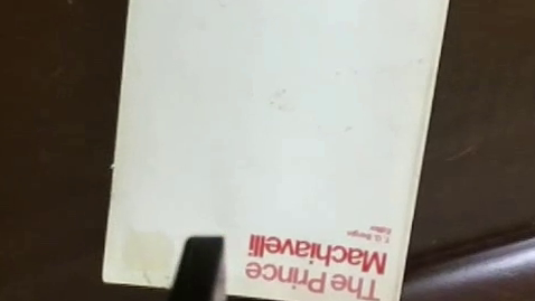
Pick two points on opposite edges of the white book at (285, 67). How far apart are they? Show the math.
Actual size ≈ 12.6 cm
Edges: (125, 41), (432, 91)
Size in pixels = √((432 − 125)² + (91 − 41)²) = 311 px
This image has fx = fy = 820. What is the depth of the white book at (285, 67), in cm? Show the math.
Distance from the camera = focal length × actual size / size in pixels = 820 × 12.6 / 311 = 33.2 cm
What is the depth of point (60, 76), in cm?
33.6
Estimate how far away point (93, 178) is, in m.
0.349
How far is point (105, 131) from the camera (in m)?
0.344
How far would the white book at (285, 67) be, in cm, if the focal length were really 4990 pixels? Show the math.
Distance from the camera = focal length × actual size / size in pixels = 4990 × 12.6 / 311 = 202.2 cm
